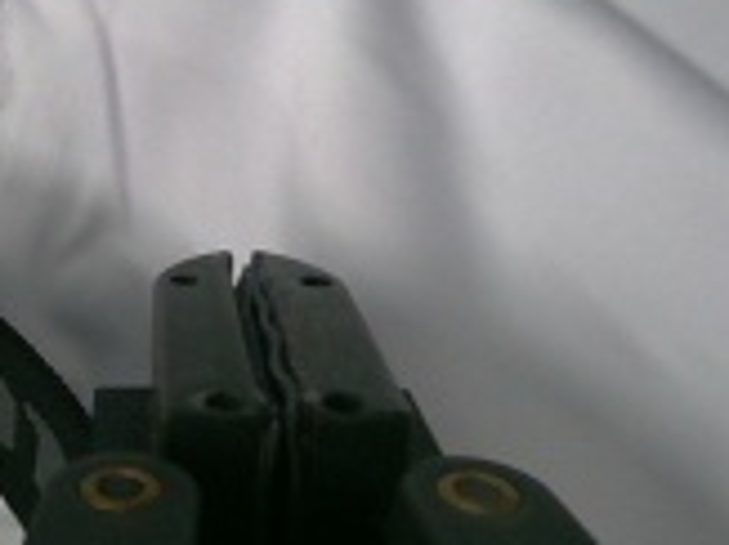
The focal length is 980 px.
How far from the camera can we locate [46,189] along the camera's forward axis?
4.98 inches

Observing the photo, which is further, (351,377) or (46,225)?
(46,225)

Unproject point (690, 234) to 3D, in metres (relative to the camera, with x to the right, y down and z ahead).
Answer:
(0.033, -0.004, 0.113)

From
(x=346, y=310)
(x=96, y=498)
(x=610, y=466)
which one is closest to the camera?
(x=96, y=498)

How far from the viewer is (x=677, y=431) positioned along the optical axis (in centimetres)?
11.1

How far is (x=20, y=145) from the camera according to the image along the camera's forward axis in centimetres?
12.4

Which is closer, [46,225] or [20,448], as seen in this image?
[20,448]

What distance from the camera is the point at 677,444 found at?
0.364 ft

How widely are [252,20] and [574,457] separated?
0.212ft

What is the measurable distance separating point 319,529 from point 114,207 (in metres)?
0.069

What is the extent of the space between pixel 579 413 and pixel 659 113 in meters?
0.034

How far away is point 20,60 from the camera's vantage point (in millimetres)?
122

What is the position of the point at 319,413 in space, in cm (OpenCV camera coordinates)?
(-0.4, 1.0, 7.3)

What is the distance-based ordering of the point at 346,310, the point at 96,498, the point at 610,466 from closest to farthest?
1. the point at 96,498
2. the point at 346,310
3. the point at 610,466

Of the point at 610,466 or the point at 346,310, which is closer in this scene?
the point at 346,310

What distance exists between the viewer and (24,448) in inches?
3.72

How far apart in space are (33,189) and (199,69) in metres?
0.028

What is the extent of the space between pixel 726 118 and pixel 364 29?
42 millimetres

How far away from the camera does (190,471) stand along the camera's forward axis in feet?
0.238

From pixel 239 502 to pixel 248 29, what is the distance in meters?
0.071

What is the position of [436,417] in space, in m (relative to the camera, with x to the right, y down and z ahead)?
(0.008, 0.017, 0.119)

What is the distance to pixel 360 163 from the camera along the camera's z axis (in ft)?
0.417

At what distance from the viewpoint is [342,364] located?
8.0 centimetres
